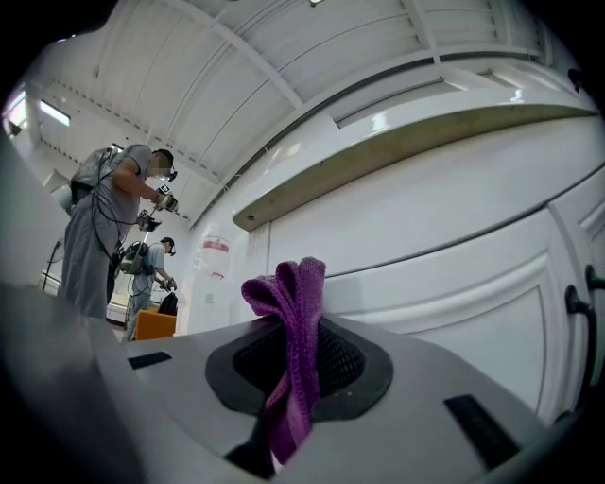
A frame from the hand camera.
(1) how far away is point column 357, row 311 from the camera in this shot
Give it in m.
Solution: 0.095
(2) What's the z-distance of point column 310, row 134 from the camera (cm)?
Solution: 130.7
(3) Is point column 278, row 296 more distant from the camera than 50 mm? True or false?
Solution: true
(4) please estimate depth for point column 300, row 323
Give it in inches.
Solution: 3.3
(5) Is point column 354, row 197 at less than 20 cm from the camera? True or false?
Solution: true
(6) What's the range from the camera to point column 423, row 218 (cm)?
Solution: 8.9
